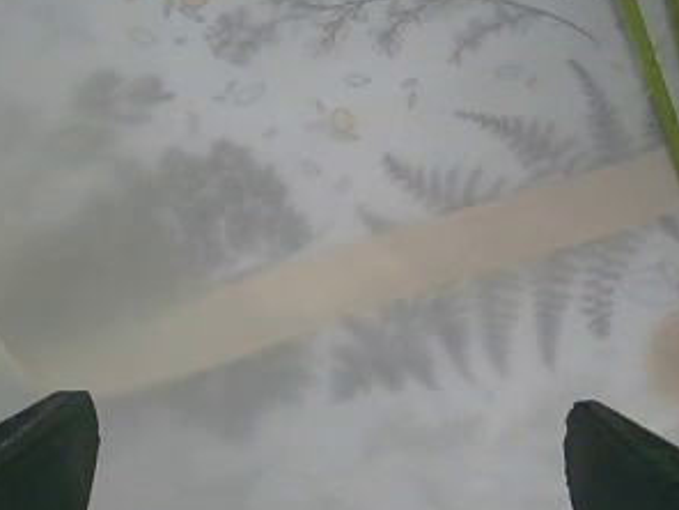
point (494, 501) camera distance: 34 cm.
depth of point (613, 327): 33 cm.
point (494, 501) to point (613, 327) straight line: 8 cm.
measured depth of point (35, 93): 29 cm.
point (203, 492) z distance from camera: 32 cm.
point (230, 33) depth estimate: 30 cm.
Distance (point (203, 492), point (230, 33)): 16 cm.
